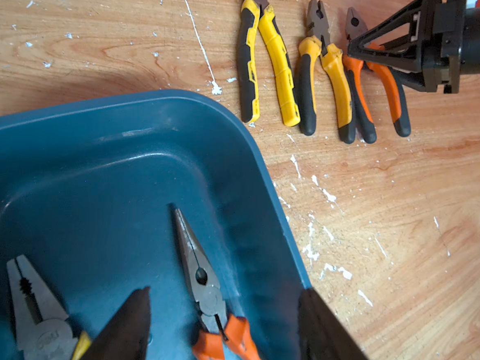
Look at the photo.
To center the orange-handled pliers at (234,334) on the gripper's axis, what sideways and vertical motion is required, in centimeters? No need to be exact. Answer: Right: 1 centimeter, down: 9 centimeters
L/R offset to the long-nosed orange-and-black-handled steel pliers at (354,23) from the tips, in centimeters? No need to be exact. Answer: Right: 17 centimeters
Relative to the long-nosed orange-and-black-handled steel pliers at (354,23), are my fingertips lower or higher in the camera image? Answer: Lower
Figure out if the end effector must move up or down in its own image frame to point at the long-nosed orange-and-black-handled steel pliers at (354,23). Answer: Up
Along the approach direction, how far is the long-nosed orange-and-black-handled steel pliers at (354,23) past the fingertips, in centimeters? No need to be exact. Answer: About 32 centimeters
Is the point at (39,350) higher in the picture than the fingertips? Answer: No
